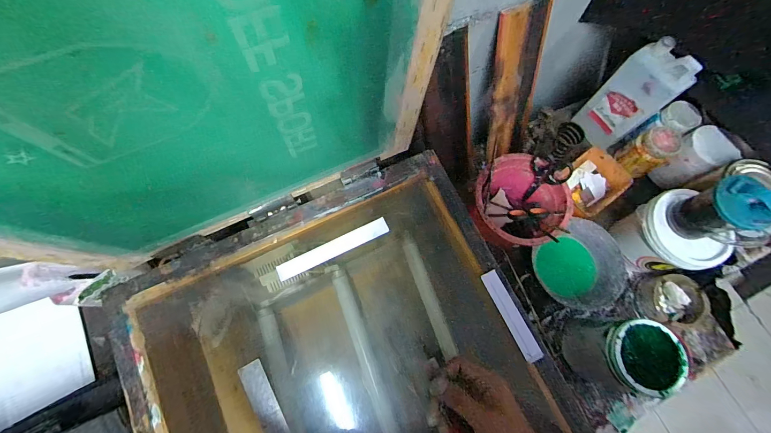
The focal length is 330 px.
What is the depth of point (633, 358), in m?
0.463
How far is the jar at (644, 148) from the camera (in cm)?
64.5
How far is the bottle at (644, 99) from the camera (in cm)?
61.3
